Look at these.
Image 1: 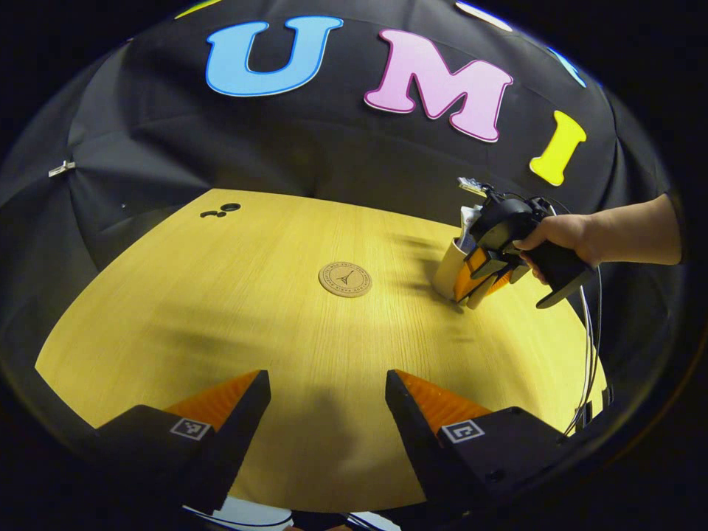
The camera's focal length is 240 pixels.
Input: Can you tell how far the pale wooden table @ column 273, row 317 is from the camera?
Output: about 29.6 cm
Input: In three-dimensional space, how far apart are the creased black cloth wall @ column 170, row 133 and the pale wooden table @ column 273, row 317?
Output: about 62.1 cm
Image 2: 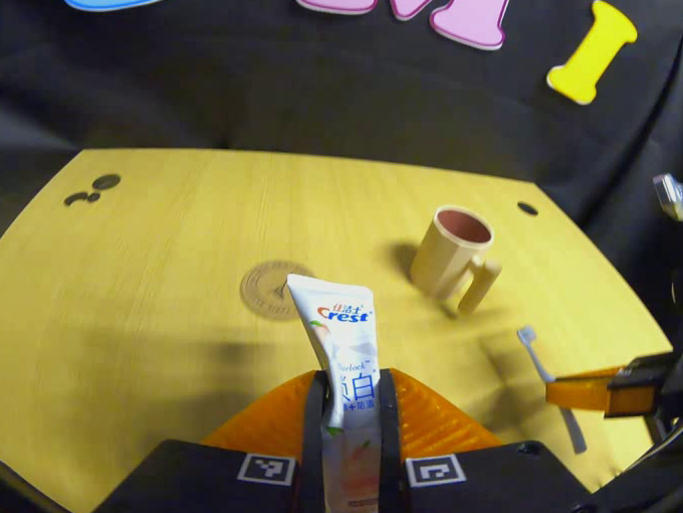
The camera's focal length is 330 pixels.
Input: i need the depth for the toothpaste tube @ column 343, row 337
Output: about 13.4 cm
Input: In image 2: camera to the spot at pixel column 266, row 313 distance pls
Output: about 33.5 cm
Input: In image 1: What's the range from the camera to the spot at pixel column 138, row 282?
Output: about 27.2 cm
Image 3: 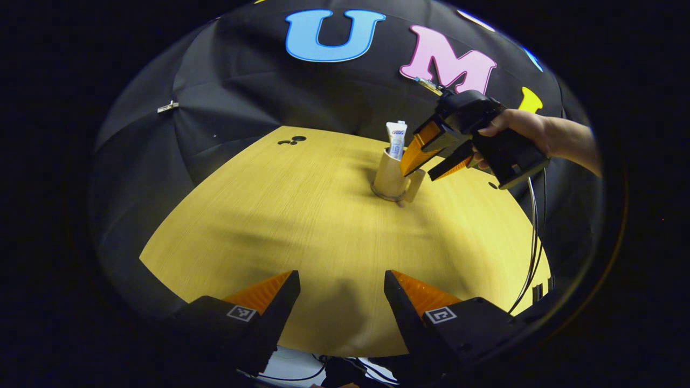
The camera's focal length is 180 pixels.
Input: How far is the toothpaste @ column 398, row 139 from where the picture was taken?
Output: about 32.1 cm
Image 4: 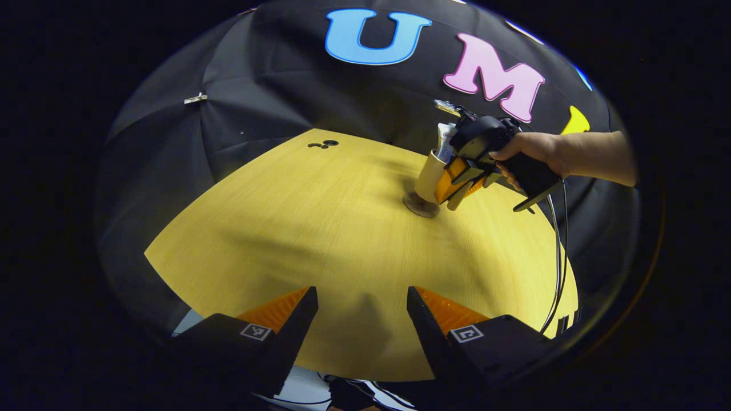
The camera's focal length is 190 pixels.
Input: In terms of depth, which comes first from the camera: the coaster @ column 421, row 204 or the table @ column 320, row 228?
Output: the table
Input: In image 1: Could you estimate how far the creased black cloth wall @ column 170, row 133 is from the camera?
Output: about 39.0 cm
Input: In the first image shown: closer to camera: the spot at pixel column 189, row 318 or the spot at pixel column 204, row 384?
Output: the spot at pixel column 204, row 384
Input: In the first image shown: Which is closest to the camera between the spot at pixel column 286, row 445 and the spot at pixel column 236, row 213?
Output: the spot at pixel column 286, row 445
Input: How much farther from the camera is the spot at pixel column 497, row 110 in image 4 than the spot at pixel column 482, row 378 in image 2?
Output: 9.2 cm
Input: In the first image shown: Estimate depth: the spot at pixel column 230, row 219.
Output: about 48.2 cm
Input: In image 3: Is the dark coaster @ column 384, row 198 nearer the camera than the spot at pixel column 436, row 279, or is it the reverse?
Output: the spot at pixel column 436, row 279
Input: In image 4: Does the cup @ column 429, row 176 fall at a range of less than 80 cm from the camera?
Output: yes
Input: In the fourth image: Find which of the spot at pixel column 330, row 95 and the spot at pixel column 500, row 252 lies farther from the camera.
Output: the spot at pixel column 330, row 95
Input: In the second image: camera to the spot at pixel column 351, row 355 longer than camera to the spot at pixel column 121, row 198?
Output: no
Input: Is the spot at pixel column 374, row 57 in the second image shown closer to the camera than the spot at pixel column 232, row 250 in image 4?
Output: no
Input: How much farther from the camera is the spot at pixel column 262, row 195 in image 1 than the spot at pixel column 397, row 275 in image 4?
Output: 36.1 cm
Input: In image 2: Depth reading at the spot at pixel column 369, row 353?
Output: about 13.3 cm
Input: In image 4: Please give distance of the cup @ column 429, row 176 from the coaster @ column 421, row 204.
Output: about 8.6 cm
